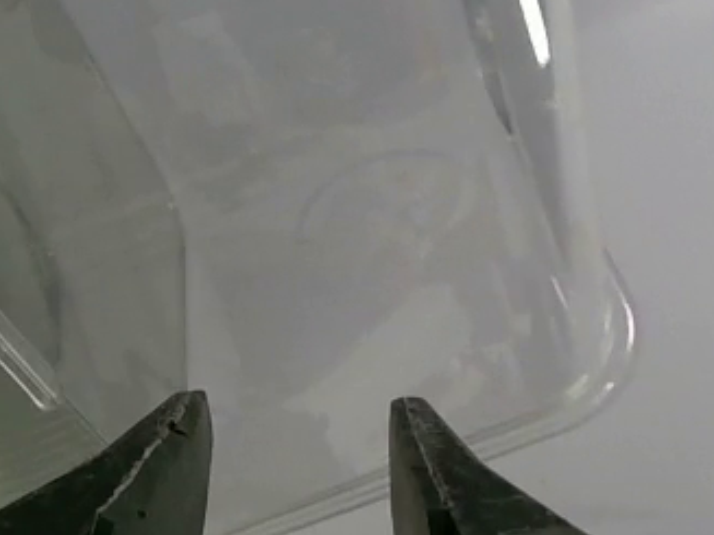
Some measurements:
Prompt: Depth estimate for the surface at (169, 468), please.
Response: Around 11.3 cm.

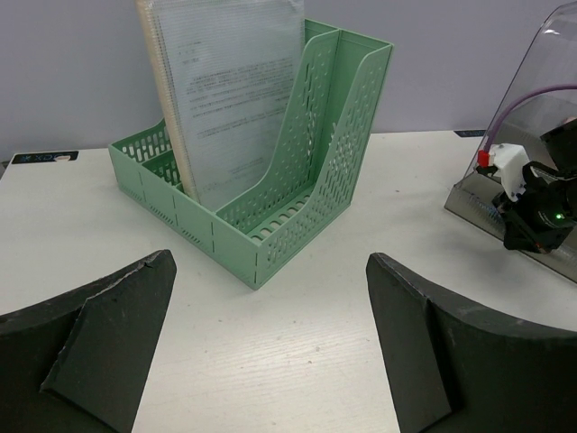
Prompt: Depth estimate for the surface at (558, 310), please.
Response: Around 49.7 cm.

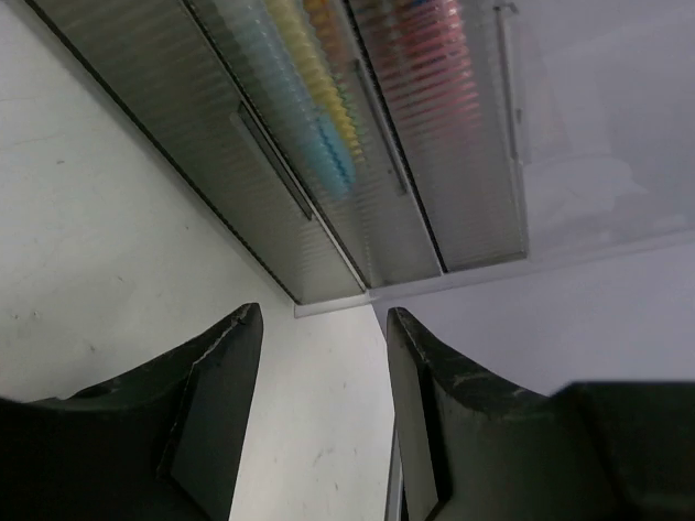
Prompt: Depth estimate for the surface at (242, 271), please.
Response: Around 25.6 cm.

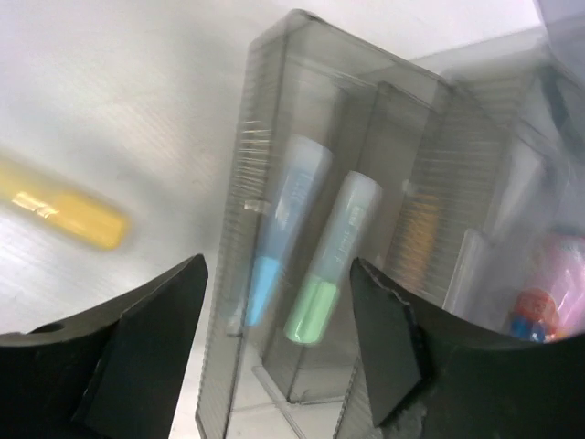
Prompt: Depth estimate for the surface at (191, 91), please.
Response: Around 23.5 cm.

